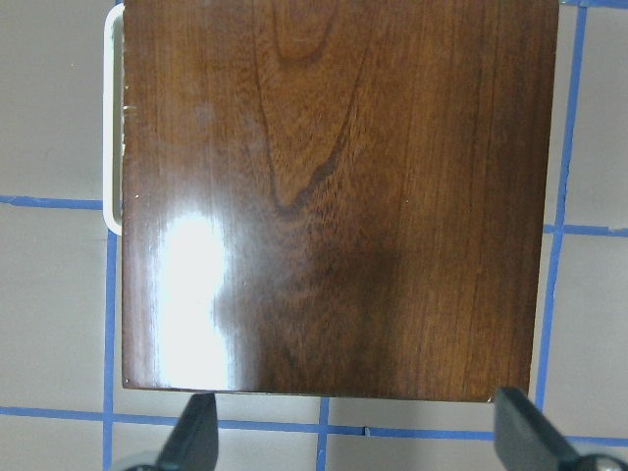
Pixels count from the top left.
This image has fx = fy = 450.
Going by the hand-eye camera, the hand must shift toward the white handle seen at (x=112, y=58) up.
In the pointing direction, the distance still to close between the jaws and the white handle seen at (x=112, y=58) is eighteen centimetres.
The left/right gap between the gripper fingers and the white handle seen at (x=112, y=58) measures sixteen centimetres left.
